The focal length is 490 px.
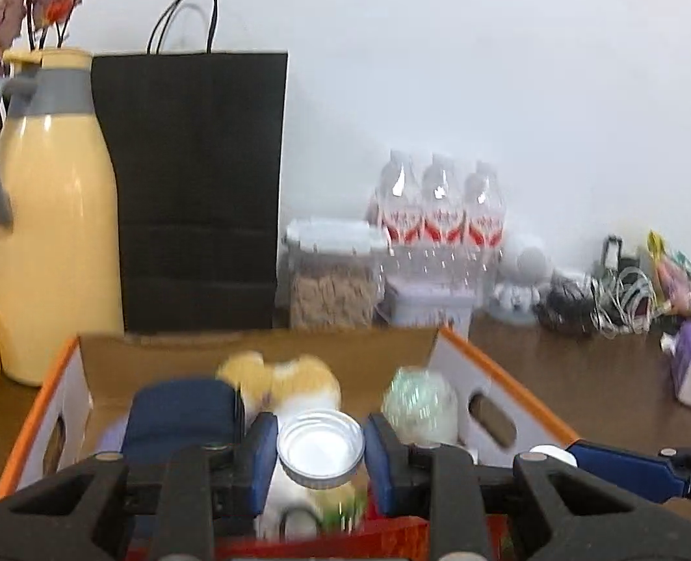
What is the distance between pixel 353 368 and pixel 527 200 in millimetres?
446

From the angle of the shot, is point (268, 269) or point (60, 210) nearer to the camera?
point (60, 210)

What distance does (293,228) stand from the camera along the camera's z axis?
1.813ft

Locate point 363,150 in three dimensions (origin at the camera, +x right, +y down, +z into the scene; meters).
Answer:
(0.025, -0.177, 0.646)

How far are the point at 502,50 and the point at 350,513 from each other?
0.656 m

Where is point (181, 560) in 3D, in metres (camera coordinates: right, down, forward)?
(-0.023, 0.040, 0.058)

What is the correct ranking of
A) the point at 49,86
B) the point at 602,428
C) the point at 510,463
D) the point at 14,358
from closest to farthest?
the point at 510,463, the point at 49,86, the point at 14,358, the point at 602,428

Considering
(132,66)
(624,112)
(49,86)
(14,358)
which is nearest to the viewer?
(49,86)

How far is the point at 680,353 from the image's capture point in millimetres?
512

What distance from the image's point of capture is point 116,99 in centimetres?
47.6

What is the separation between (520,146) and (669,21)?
1.473 feet

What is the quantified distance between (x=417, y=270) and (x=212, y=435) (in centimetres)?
44.9

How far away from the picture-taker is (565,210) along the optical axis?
729 mm

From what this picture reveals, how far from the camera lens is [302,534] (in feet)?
0.687

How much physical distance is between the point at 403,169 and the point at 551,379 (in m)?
0.328

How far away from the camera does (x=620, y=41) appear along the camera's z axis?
65.9cm

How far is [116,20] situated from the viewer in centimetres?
52.8

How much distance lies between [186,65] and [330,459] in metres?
0.480

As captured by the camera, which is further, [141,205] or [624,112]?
[624,112]

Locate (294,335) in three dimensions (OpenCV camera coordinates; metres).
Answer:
(-0.042, 0.046, 0.400)

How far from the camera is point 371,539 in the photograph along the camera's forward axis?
7.66 inches

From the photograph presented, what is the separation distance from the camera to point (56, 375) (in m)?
0.283

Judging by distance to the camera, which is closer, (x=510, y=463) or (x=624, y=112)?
(x=510, y=463)
